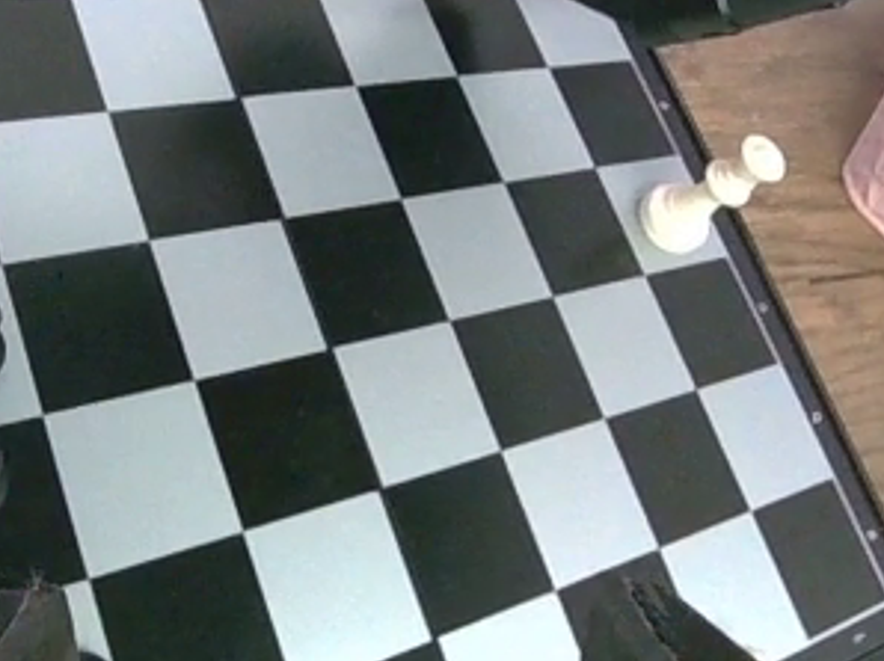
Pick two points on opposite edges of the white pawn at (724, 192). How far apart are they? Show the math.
Physical span ≈ 3.9 cm
Edges: (648, 233), (785, 160)
Apparent span = √((785 − 648)² + (233 − 160)²) = 155 px
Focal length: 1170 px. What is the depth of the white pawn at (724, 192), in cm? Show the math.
Depth = focal length × physical span ÷ apparent span = 1170 × 3.9 ÷ 155 = 29.4 cm
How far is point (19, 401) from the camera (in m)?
0.219
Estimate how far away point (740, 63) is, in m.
0.384
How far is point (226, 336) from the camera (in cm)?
24.3
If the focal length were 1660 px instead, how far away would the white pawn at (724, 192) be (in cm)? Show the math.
Depth = focal length × physical span ÷ apparent span = 1660 × 3.9 ÷ 155 = 41.8 cm
